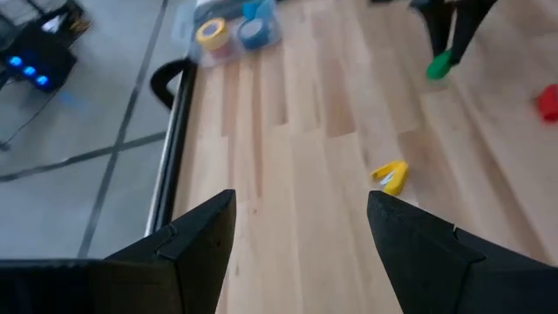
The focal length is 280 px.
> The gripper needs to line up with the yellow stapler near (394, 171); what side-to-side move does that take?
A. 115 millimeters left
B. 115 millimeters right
B. 115 millimeters right
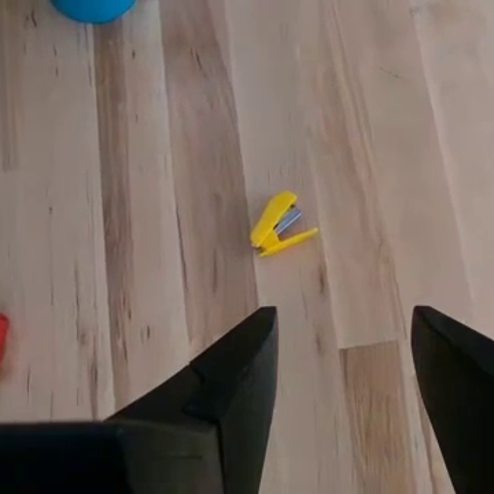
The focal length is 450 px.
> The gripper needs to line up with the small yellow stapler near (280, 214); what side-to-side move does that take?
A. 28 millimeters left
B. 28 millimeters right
A. 28 millimeters left
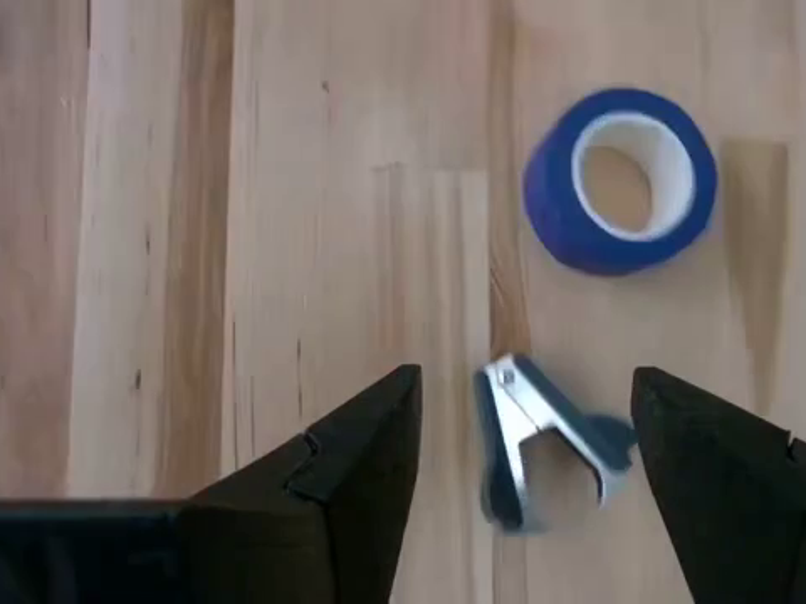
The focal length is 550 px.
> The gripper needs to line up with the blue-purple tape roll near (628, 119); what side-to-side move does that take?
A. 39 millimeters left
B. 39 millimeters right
B. 39 millimeters right
